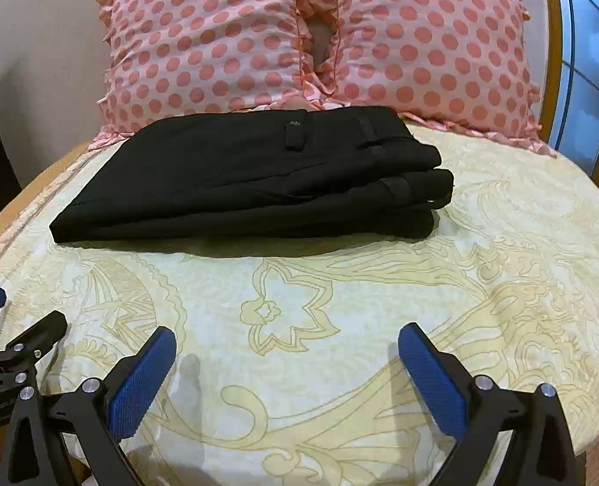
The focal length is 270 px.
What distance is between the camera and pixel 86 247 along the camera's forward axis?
7.02 inches

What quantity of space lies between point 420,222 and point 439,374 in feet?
0.366

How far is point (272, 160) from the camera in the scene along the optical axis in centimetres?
20.5

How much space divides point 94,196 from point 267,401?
22.2 cm

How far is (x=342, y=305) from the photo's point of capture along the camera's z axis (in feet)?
0.442

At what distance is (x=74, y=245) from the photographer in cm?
18.1

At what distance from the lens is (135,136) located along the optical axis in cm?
28.7

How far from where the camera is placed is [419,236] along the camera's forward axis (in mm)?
168

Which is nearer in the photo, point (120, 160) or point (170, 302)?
point (170, 302)

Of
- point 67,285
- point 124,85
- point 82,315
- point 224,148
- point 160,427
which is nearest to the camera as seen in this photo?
point 160,427

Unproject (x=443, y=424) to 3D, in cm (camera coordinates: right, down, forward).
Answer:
(4.6, 5.6, 6.1)

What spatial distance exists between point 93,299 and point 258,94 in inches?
14.98

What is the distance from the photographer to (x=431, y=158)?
0.517 feet

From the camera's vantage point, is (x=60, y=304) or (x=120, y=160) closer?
(x=60, y=304)

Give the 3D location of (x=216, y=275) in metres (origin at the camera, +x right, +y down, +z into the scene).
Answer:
(-0.049, 0.019, 0.152)

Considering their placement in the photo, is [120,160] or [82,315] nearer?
[82,315]

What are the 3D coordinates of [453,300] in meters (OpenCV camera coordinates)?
(0.086, 0.031, 0.130)

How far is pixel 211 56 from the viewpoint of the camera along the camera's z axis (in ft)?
1.154

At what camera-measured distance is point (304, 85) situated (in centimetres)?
38.5

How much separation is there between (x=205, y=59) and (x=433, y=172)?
40.9 cm

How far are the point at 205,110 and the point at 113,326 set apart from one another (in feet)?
1.294

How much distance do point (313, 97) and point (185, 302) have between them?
0.360 m

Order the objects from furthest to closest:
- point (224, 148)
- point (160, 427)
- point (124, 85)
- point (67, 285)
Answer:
point (124, 85) > point (224, 148) > point (67, 285) > point (160, 427)
